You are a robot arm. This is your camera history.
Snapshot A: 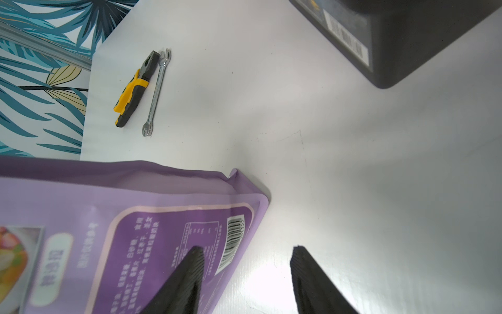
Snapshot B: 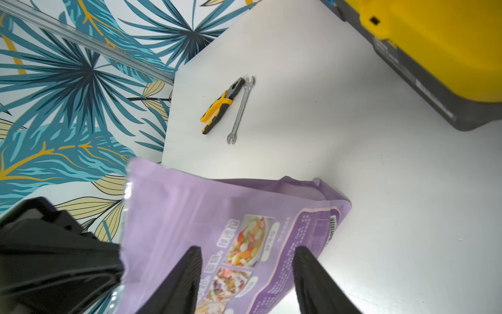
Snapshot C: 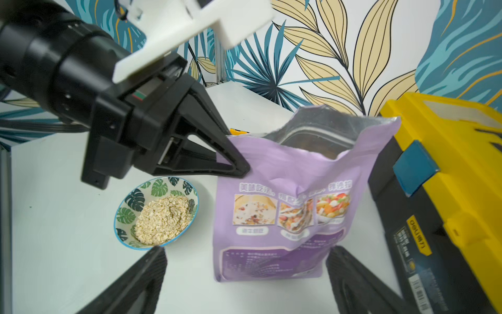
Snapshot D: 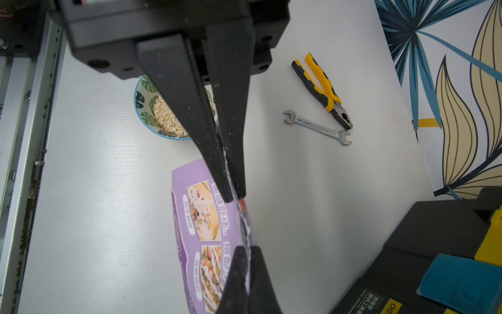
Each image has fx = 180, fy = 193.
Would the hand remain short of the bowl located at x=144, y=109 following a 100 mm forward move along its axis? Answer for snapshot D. yes
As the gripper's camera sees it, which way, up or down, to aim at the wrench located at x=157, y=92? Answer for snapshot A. As shown by the wrist cam, the gripper reaches the wrench located at x=157, y=92 in aim by moving up.
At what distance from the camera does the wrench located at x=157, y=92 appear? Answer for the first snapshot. The wrench located at x=157, y=92 appears at a camera distance of 318 mm.
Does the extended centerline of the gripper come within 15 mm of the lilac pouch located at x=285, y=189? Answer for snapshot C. no
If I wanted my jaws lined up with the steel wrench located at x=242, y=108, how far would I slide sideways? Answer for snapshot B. Taken left-right from the claw, the steel wrench located at x=242, y=108 is located 14 mm left.
